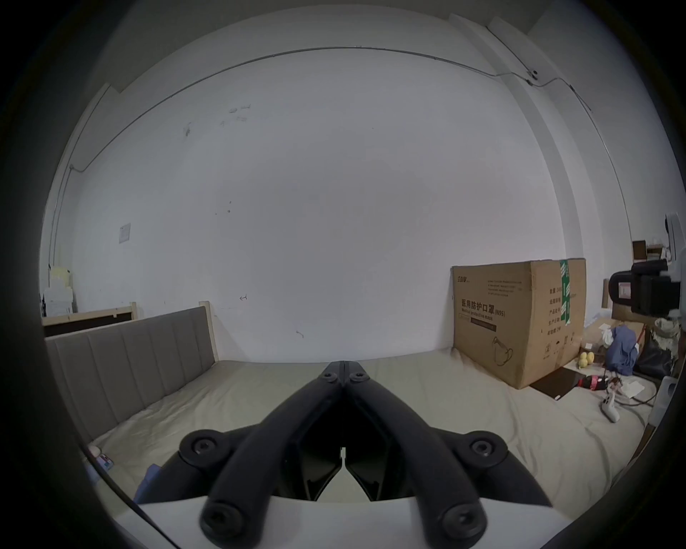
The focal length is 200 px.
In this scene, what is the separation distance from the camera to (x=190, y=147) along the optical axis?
1.104 m

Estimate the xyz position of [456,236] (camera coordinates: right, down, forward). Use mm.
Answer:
(702, -243, 1118)

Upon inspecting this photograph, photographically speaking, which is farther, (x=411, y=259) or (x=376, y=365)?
(x=411, y=259)

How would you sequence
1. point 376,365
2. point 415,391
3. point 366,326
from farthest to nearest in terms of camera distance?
1. point 366,326
2. point 376,365
3. point 415,391

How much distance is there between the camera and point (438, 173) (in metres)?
1.117

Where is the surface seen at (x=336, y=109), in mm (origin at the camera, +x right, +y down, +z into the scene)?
(-54, -1174, 1122)

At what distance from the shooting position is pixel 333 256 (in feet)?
3.668

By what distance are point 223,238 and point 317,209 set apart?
61.9 centimetres

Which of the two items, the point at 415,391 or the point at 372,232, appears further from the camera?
the point at 372,232

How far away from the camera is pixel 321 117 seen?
1122mm

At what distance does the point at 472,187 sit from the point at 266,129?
148.7 cm

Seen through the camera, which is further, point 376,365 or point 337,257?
point 337,257

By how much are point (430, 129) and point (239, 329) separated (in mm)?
1857

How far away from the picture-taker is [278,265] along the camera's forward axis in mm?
1118

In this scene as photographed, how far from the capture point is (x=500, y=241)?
43.94 inches

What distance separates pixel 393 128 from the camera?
3.671 ft

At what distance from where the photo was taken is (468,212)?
3.662ft

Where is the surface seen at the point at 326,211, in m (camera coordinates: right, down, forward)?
(-0.101, -0.367, 1.119)

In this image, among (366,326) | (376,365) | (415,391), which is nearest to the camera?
(415,391)

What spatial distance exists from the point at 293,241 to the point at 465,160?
1.307 m

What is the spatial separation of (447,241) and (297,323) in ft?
3.333

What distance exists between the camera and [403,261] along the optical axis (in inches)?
44.04

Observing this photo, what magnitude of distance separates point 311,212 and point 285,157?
0.440 m
